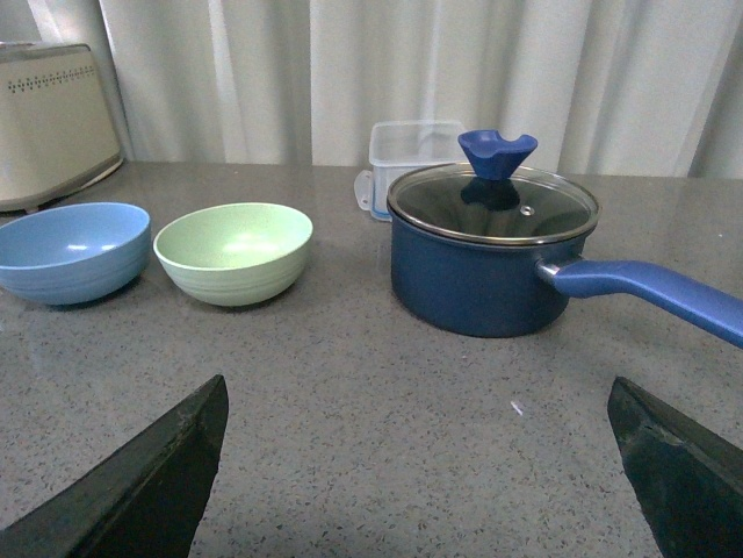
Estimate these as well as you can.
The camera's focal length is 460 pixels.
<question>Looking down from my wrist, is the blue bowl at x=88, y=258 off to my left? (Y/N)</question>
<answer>Y</answer>
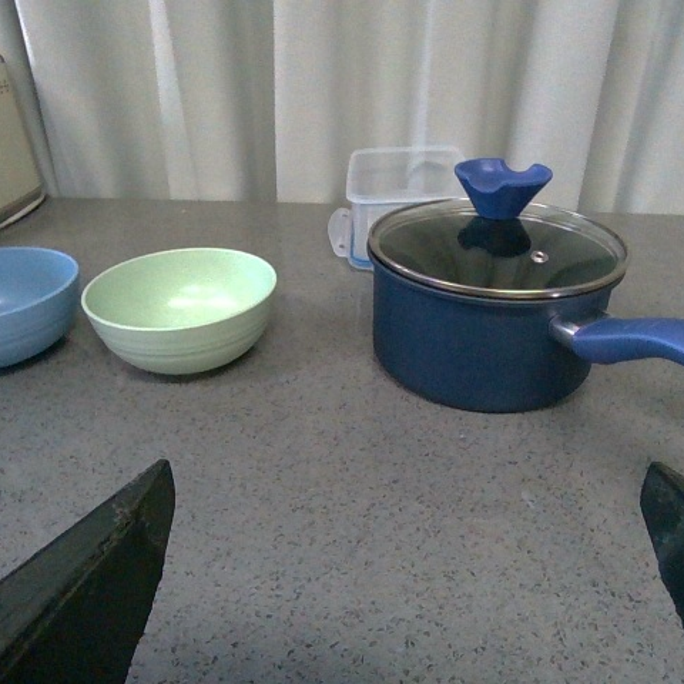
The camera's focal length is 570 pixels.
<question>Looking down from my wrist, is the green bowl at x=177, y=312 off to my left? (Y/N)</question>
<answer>Y</answer>
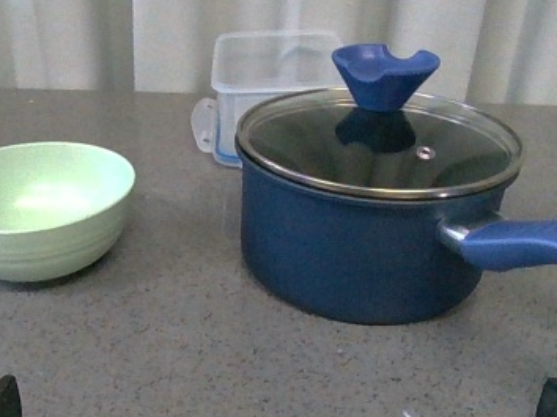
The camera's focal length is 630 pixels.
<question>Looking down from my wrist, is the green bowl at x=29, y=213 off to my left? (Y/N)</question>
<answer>Y</answer>
